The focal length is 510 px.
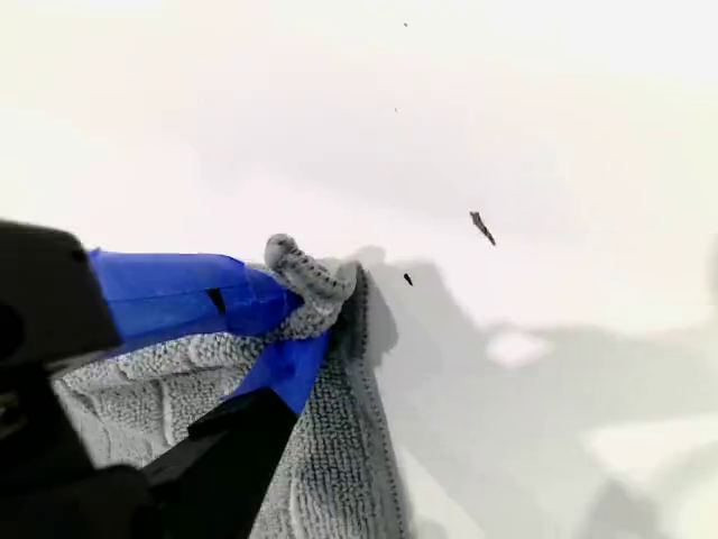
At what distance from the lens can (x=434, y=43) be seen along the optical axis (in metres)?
0.112

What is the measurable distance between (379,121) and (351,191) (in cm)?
2.0

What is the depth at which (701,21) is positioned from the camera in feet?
0.288

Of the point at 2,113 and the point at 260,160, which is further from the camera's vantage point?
the point at 2,113

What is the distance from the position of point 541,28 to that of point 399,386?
91 mm

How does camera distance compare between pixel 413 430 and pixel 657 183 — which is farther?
pixel 413 430

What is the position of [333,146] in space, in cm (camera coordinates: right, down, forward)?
(-0.8, -3.2, 13.4)

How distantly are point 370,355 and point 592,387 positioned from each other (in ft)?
0.184

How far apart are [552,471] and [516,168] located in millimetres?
72

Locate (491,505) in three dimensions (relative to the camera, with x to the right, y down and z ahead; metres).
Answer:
(0.033, 0.061, 0.132)

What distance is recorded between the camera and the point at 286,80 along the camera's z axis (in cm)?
13.8

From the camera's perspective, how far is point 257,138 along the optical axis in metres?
0.150

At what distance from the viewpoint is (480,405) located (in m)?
0.127

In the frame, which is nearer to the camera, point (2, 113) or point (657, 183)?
point (657, 183)

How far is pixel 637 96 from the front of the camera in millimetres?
95

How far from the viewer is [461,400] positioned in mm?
129

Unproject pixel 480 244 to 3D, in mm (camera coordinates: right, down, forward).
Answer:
(27, -6, 117)

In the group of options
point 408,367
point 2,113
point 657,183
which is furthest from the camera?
point 2,113

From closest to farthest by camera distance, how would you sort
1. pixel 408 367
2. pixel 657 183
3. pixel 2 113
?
pixel 657 183 → pixel 408 367 → pixel 2 113

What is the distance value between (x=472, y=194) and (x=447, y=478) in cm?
7.6

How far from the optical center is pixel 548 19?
10.0cm

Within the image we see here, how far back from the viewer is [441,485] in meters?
0.138
